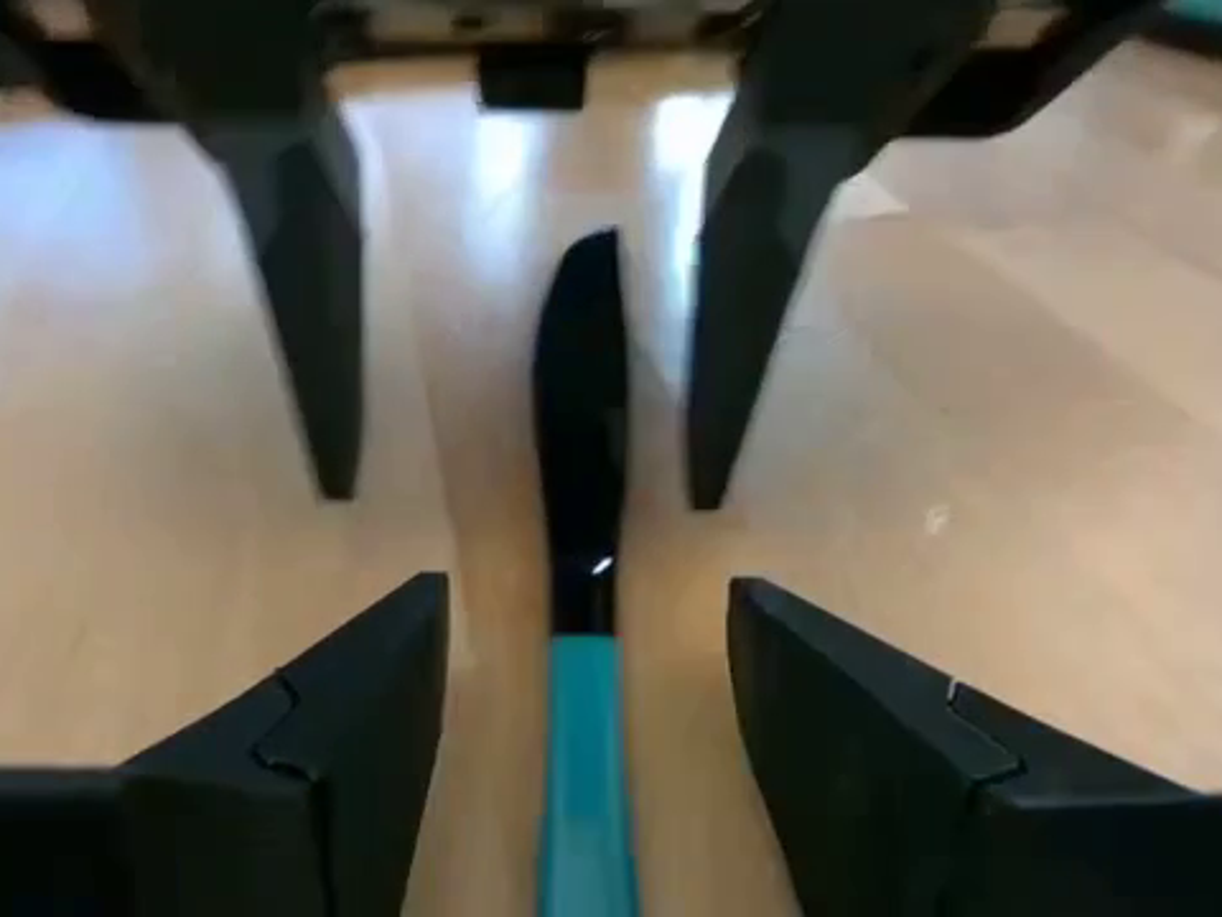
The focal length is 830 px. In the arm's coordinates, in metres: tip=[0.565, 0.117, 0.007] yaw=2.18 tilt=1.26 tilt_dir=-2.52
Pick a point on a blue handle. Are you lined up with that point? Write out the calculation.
Blue handle: pixel (579, 765)
Going straight down, the gripper lands at: (584, 619)
Gap right in the image ≈ -0.002 m
Gap up in the image ≈ -0.022 m
Image right, in the arm's axes = (cos(yaw), sin(yaw)) = (cos(2.18), sin(2.18)) = (-0.572, 0.820)
Image up, in the arm's axes = (-sin(yaw), cos(yaw)) = (-0.820, -0.572)
Move = gap right × image right + gap up × image up = -0.002 × (-0.572, 0.820) + (-0.022) × (-0.820, -0.572) = (0.019, 0.011) m
Goal = tip + move = (0.565, 0.117) + (0.019, 0.011) = (0.584, 0.128) m
Length of the move = √(0.019² + 0.011²) = 0.022 m
Lined up (within 0.02 m)? 0.022 ≥ 0.02, so no
